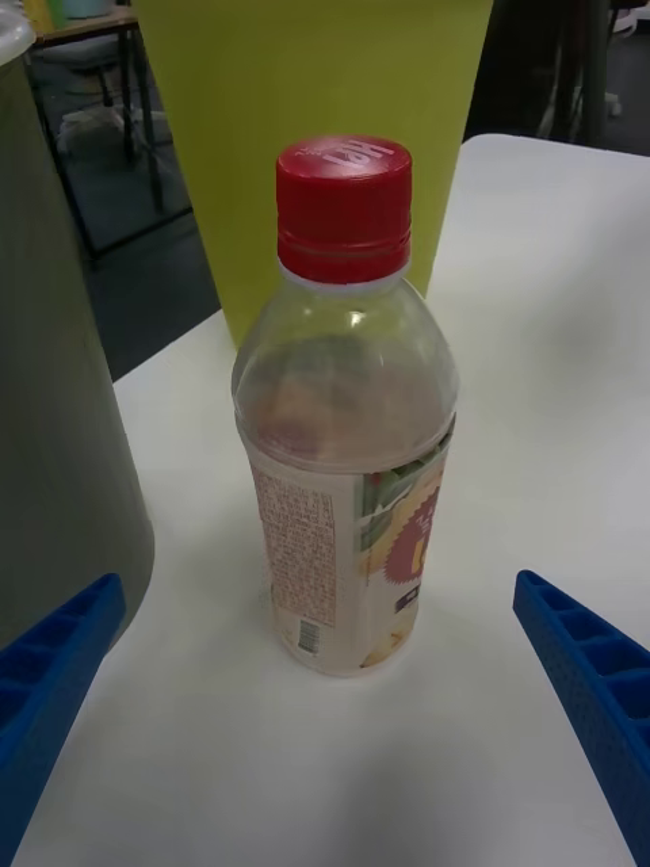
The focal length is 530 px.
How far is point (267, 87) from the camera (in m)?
0.25
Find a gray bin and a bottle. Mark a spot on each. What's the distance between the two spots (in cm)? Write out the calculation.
Gray bin: at (54, 407), depth ~ 17.1 cm
Bottle: at (350, 449), depth ~ 13.9 cm
Gap across the image ~ 9.4 cm
Depth gap = 17.1 - 13.9 = 3.2 cm
Total distance = sqrt(gap across the image**2 + depth gap**2) = sqrt(9.4**2 + 3.2**2) = 9.9 cm
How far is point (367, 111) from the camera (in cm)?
25.7
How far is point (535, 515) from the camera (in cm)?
30.4
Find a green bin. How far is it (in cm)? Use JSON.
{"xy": [310, 83], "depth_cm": 24.4}
